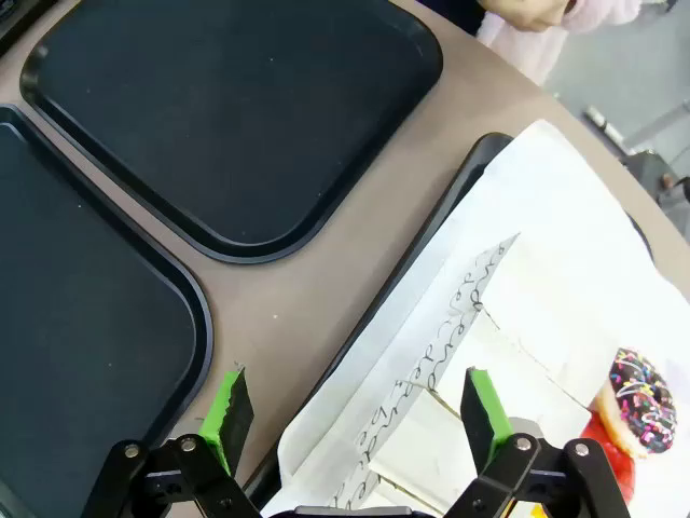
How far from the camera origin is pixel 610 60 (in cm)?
99.0

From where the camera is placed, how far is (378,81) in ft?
0.921

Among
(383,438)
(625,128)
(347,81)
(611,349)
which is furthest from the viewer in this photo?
(625,128)

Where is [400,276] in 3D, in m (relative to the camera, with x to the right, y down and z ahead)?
(0.034, 0.006, 0.241)

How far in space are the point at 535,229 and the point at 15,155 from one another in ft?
1.373

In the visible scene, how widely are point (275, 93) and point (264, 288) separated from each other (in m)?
0.145

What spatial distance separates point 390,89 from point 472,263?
14.9cm

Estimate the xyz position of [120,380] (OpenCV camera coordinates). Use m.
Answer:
(-0.150, 0.075, 0.222)

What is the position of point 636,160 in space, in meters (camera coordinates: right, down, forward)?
(0.984, -0.360, 1.027)

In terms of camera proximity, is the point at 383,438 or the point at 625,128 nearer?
the point at 383,438

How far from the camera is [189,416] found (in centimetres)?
22.5

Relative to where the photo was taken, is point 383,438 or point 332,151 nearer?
point 383,438

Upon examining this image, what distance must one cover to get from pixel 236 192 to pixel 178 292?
0.253 feet

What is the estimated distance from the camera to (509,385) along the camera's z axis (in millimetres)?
204

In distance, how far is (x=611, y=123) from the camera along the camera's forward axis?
3.960 ft

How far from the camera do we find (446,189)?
0.269 m

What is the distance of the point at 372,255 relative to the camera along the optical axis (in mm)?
259

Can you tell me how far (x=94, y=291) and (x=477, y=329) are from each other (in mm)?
248

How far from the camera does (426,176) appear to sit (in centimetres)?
27.4

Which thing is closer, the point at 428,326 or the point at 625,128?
the point at 428,326

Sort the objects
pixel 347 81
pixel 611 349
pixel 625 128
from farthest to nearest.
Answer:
pixel 625 128 > pixel 347 81 > pixel 611 349

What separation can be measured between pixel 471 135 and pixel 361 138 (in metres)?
0.090

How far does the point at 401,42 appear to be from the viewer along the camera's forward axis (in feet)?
0.957
